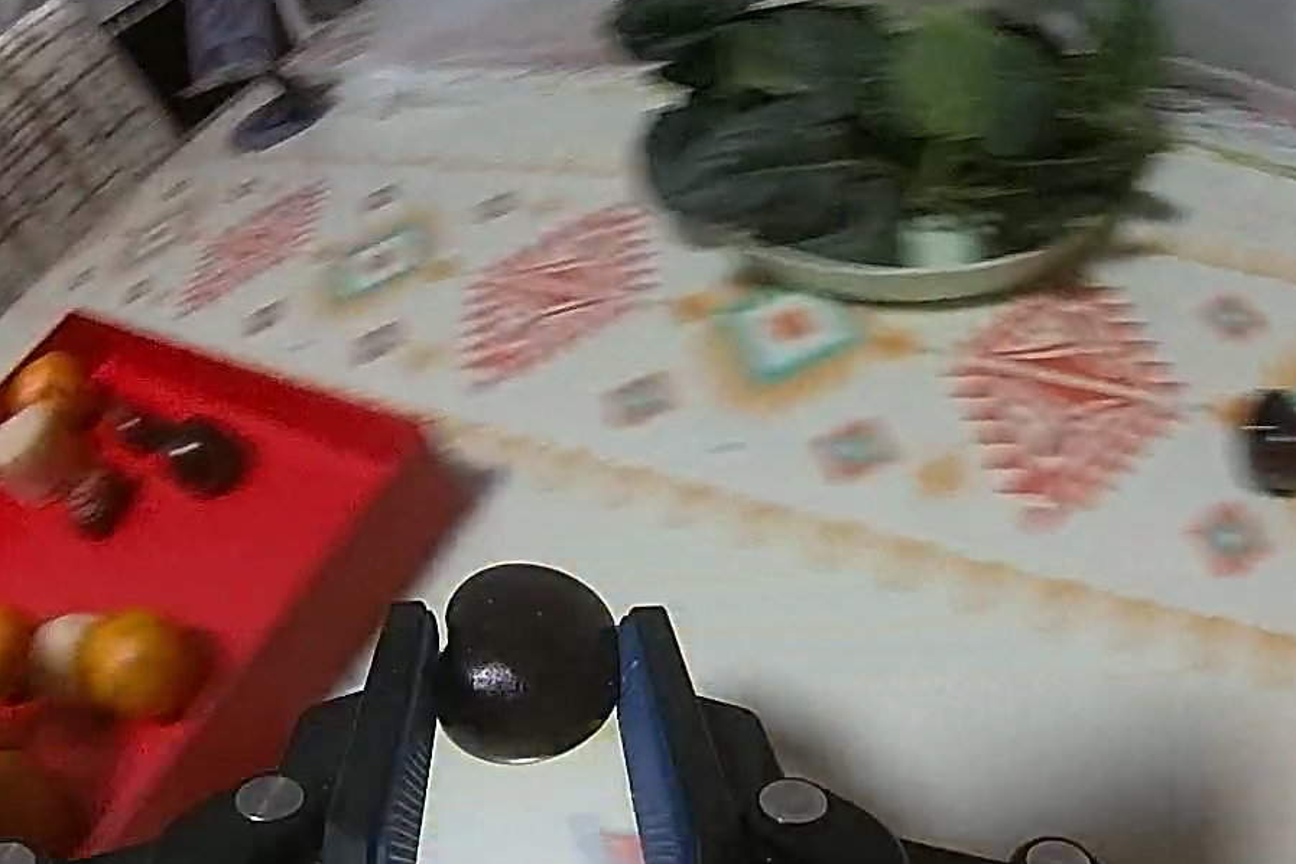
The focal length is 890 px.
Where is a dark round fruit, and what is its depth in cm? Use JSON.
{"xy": [528, 682], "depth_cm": 11.2}
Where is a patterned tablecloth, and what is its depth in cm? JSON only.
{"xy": [1182, 675], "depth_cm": 15.7}
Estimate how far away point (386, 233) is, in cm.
39.6
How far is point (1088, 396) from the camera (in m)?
0.219
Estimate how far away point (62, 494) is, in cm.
33.1
